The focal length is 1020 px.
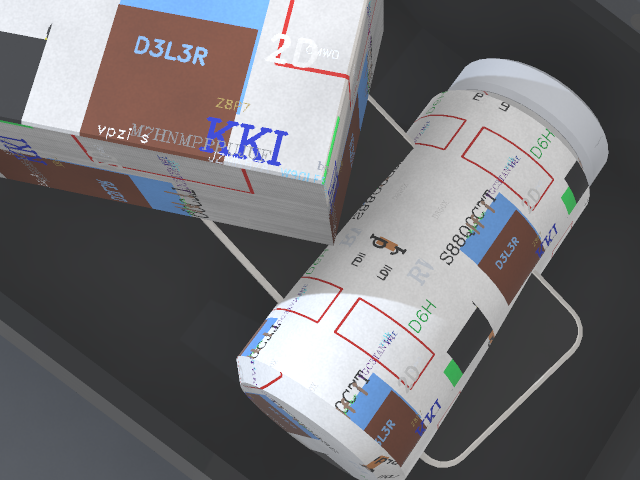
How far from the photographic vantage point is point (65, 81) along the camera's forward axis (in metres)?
0.274

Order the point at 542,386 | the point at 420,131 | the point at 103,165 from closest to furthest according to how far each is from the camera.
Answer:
the point at 103,165 < the point at 420,131 < the point at 542,386

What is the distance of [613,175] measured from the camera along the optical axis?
40.8 cm

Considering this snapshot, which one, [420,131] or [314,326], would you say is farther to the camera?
[420,131]

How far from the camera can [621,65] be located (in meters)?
0.350

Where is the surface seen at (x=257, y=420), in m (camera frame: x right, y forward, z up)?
(-0.022, 0.359, -0.064)

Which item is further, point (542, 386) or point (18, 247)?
point (542, 386)

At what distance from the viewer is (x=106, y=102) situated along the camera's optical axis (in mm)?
272

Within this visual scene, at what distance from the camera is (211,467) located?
282 mm

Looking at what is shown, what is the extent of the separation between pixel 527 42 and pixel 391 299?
0.404 feet

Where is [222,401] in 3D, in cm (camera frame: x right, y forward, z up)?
(-3.4, 35.8, -5.7)

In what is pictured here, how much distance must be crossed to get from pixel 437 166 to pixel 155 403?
0.128 metres

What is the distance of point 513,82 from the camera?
341 mm

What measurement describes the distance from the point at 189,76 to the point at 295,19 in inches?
1.28

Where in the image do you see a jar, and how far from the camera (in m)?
(426, 270), 0.313 m

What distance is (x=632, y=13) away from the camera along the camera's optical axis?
1.414ft

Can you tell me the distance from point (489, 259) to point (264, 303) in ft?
0.296

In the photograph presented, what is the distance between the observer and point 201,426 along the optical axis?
35.5 centimetres
